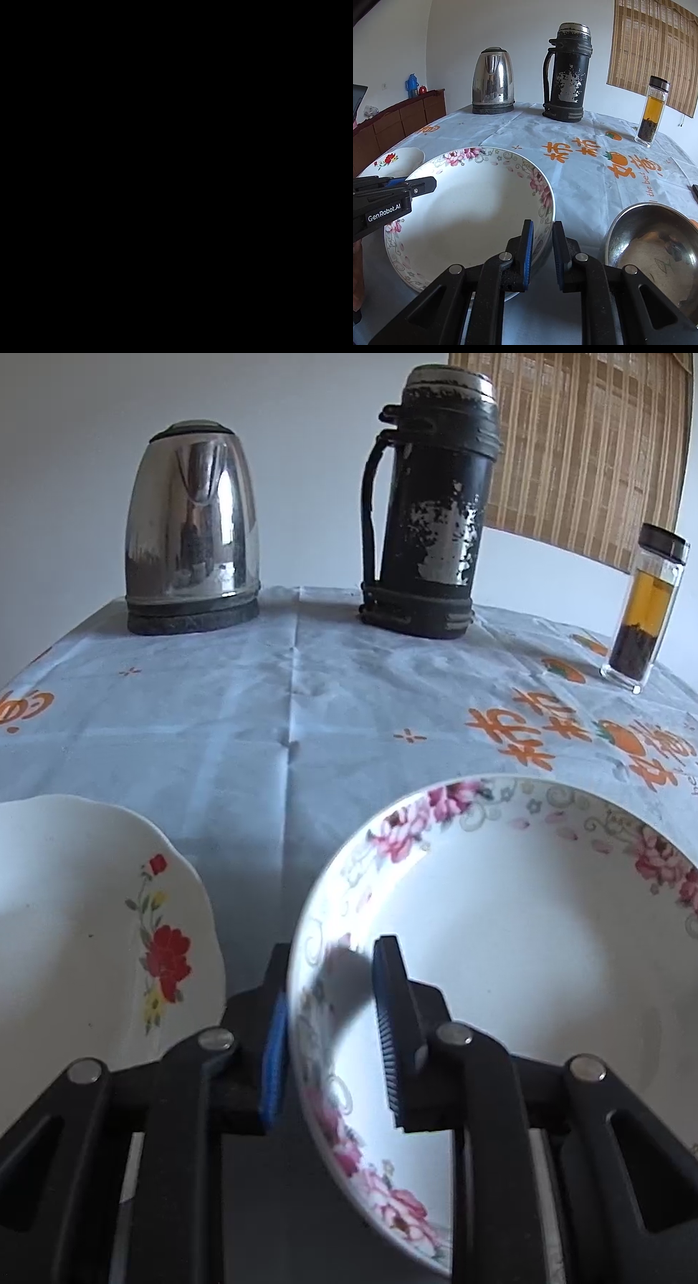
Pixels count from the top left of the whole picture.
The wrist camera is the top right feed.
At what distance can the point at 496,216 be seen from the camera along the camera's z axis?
0.162 meters

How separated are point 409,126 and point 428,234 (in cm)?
211.2

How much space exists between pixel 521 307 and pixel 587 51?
1.822 ft

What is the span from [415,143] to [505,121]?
0.871 ft

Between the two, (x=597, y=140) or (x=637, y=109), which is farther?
(x=637, y=109)

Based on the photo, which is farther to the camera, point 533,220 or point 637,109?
point 637,109

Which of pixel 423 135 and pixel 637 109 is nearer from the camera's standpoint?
pixel 423 135

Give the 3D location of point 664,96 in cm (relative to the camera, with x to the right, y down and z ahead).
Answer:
(37.9, -22.5, 29.3)

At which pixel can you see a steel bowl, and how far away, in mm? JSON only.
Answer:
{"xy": [658, 260], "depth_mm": 94}

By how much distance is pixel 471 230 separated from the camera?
0.501 ft

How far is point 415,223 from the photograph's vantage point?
145mm

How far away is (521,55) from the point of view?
4.815 ft

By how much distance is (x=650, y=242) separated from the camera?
0.352ft

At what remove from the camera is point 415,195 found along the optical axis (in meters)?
0.142

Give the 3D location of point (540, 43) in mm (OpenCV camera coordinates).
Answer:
(117, -1380, 1323)

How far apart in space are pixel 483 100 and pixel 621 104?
61.20 inches

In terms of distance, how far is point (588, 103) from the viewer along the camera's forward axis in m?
1.568

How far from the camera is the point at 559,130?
0.412m
